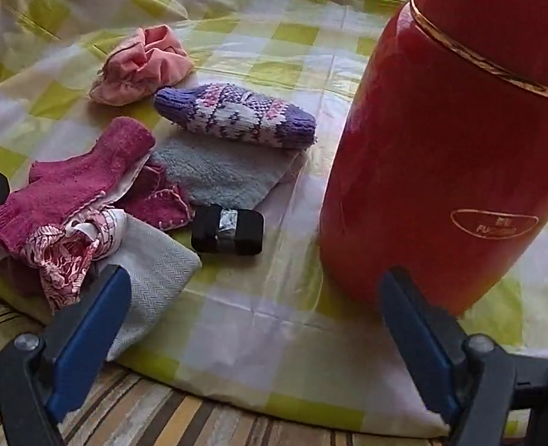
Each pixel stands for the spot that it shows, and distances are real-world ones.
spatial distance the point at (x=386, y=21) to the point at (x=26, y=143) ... 49.0cm
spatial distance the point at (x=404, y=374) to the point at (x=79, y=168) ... 27.5cm
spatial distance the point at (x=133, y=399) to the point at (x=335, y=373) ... 11.7cm
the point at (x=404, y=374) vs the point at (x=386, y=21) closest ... the point at (x=404, y=374)
